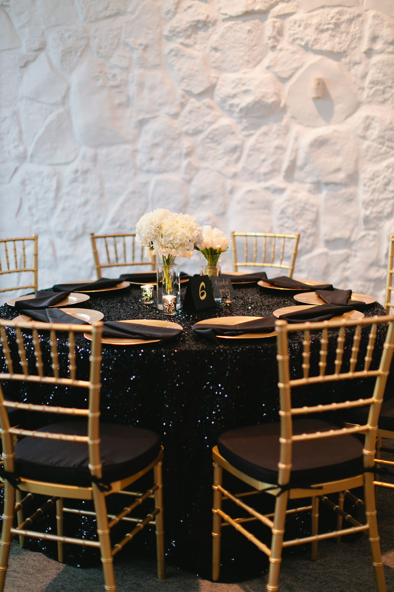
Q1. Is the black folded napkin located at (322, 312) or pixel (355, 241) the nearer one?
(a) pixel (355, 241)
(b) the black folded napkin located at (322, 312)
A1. (b)

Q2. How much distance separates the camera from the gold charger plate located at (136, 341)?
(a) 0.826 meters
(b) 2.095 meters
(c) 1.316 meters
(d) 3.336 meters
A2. (b)

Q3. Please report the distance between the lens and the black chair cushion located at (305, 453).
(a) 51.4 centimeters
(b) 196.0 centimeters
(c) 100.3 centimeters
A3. (b)

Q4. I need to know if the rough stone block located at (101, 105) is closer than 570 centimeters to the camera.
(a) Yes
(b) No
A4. (a)

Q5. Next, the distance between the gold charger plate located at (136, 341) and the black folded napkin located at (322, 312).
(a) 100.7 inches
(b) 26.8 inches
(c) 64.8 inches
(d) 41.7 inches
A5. (b)

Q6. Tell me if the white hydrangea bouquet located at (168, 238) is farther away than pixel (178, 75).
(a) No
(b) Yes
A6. (a)

